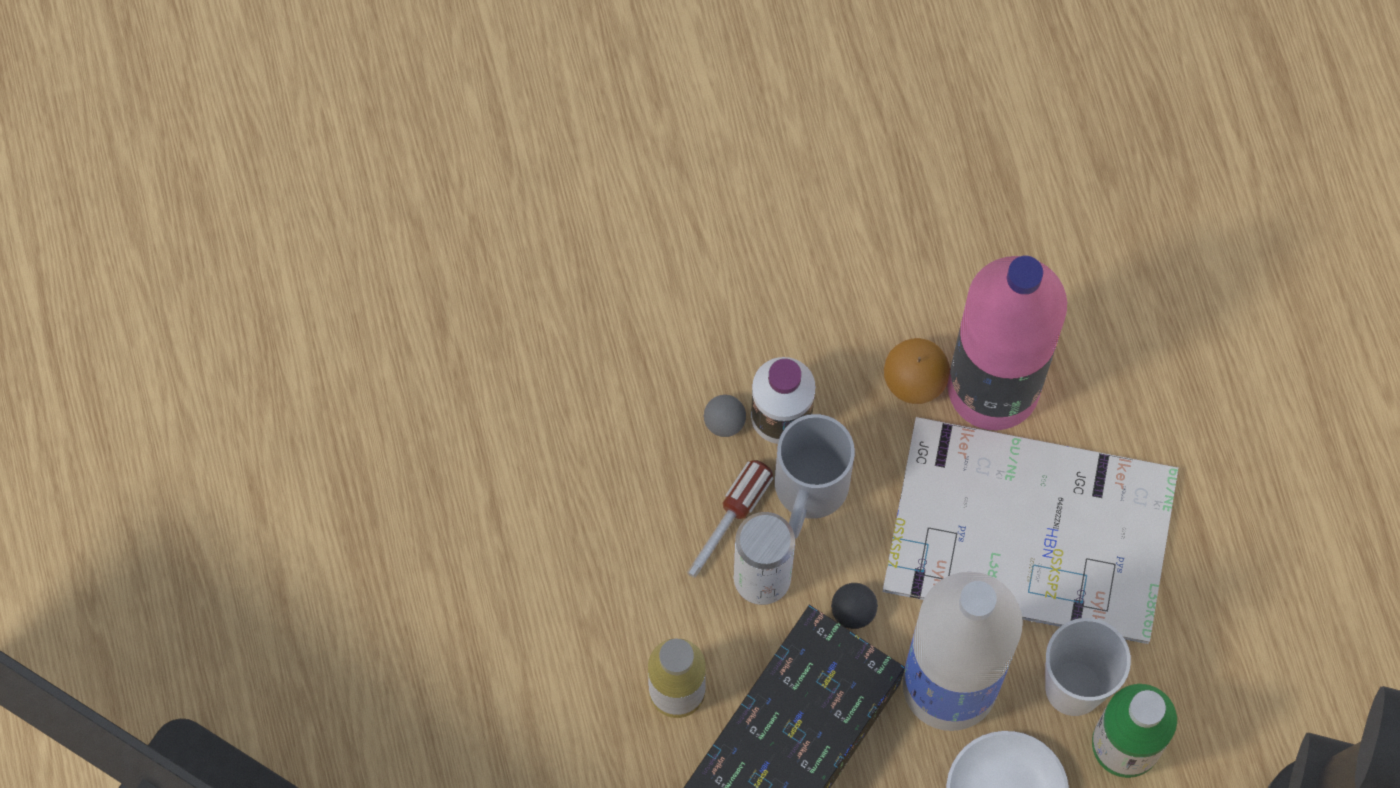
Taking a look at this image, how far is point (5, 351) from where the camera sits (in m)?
3.113

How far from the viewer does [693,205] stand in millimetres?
3160

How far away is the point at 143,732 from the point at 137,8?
72.4 centimetres

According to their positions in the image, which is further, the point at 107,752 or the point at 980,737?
the point at 980,737

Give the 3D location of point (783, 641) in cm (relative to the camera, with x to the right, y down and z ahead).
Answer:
(7.5, 22.3, 295.9)

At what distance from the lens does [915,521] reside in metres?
3.052

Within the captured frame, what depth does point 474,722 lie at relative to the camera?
3002mm

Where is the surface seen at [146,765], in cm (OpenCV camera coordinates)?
(-43.7, 29.4, 259.8)

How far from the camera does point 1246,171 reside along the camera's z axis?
3.173 metres

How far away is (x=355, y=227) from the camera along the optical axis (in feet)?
10.343

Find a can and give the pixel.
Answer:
[763, 558]

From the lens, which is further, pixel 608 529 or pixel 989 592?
pixel 608 529

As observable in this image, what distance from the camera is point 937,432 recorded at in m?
3.079

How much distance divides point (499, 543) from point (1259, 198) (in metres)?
0.803

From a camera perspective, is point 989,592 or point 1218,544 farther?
point 1218,544

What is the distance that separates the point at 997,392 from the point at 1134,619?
24.9cm

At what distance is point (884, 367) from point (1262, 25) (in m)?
0.527

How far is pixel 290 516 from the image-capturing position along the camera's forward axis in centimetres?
306.3
